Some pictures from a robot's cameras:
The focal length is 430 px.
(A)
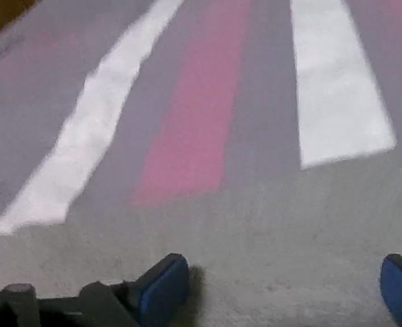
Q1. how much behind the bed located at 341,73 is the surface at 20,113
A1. 0.098 metres

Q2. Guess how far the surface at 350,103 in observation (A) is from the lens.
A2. 0.256 metres

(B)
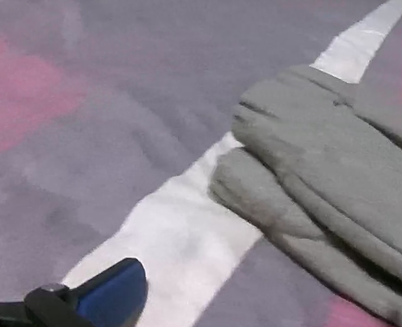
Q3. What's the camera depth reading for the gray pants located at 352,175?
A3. 0.201 metres

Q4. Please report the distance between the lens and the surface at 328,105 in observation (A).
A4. 0.261 metres

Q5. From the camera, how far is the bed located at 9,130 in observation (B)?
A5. 0.230 metres

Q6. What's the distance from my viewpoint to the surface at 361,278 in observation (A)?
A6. 0.143 metres

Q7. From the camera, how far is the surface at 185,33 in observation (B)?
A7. 0.409 metres

